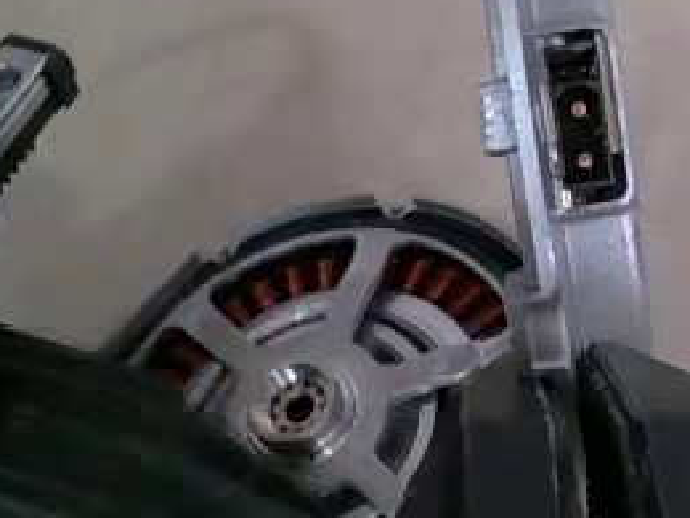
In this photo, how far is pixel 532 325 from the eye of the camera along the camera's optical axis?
96 millimetres

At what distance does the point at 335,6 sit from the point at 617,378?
197 mm

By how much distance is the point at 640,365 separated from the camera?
0.09 metres

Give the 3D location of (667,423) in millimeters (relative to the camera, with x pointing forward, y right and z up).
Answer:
(75, 24, -12)

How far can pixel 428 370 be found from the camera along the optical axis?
0.538ft

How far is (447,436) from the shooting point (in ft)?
0.27

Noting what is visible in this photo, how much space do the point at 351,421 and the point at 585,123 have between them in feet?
0.21

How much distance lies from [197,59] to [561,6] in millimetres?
169

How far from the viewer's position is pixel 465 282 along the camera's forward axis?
180 mm

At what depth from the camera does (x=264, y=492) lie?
134 millimetres

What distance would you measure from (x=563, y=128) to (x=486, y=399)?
3.9cm

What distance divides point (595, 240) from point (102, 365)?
69 mm

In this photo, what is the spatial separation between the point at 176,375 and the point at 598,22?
98 mm

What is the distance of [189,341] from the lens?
18.6 cm

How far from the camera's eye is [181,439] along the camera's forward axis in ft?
0.45

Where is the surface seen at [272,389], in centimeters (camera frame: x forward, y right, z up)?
(16.7, -1.1, -2.0)

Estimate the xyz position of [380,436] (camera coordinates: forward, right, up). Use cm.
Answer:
(16.0, 0.6, -2.7)

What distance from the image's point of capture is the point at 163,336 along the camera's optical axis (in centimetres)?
18.9
